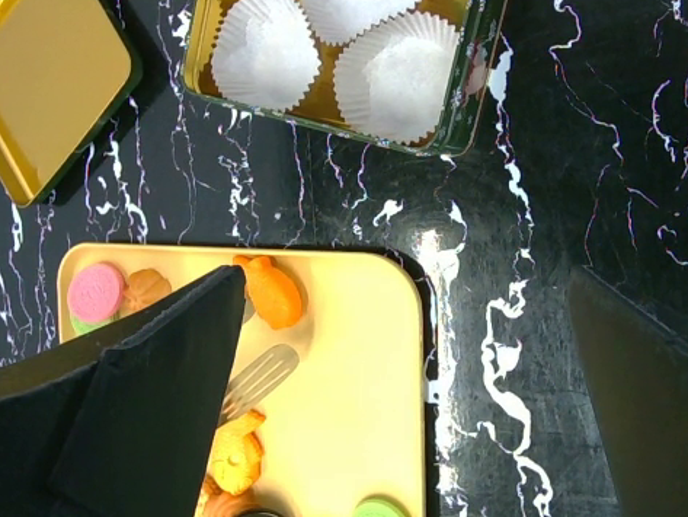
Operator: If this photo were printed on clear film and viewed from the front, would the paper cup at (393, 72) be on the left or right of the pink cookie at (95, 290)?
A: right
B: left
Robot: A
Operator: Tracing a straight line with your finger from the paper cup toward the pink cookie, do you move left or right?
A: left
B: right
Robot: A
Operator: With y pointing up, when moving the mouse from the pink cookie to the paper cup, is the vertical offset negative or positive?
A: positive
B: negative
Robot: A
